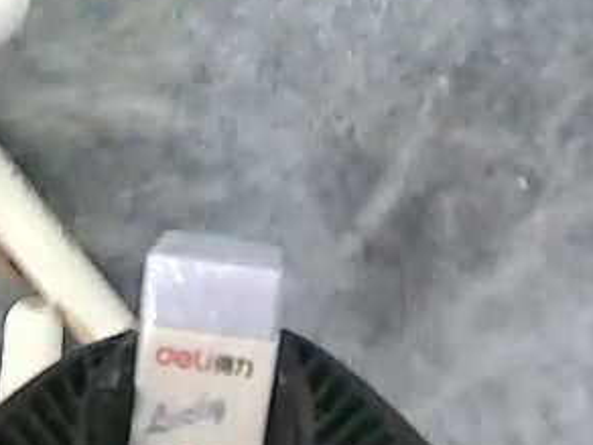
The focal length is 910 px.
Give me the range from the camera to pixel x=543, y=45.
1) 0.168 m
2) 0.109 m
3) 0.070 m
1
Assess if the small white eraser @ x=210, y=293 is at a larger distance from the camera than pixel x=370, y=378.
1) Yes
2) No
2
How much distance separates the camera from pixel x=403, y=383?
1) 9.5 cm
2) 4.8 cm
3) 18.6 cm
3
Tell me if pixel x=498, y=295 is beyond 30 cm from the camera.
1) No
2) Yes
1
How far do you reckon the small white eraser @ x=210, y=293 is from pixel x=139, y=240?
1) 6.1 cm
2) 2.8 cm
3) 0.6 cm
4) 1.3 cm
1
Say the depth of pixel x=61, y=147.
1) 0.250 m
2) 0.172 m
2
